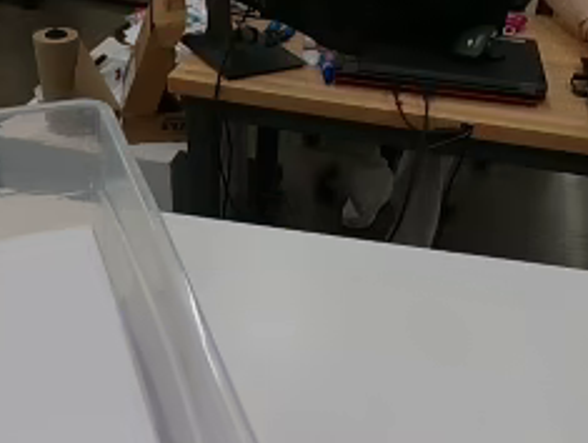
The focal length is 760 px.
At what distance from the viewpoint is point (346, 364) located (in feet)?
2.23

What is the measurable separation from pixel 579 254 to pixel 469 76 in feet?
3.79

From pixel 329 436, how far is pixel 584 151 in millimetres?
857

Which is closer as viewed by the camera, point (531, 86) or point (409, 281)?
point (409, 281)

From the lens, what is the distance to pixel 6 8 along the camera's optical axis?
3.67m

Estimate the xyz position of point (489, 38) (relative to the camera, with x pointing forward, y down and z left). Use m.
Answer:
(1.396, -0.330, -0.352)

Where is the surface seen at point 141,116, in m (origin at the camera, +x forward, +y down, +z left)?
(1.554, -0.214, 0.310)

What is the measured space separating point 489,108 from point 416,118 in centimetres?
13.4

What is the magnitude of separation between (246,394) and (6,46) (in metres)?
3.06

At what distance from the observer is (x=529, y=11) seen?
1.74 m

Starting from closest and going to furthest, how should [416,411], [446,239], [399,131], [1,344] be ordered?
[1,344]
[416,411]
[399,131]
[446,239]

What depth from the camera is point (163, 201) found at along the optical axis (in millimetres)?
1584

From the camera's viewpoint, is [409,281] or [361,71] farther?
[361,71]

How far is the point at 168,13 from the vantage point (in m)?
1.47

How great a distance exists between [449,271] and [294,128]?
639 mm

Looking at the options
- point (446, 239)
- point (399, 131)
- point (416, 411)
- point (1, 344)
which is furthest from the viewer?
point (446, 239)

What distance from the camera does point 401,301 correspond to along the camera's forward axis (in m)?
0.75

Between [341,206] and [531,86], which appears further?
[341,206]

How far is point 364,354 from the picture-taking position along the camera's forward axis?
0.69 m

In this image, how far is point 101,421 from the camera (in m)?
0.41

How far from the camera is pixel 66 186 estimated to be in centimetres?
60.2

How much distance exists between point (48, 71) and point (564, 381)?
1167 millimetres

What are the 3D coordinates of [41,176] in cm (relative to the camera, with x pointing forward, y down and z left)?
(59.4, -3.5, 19.7)
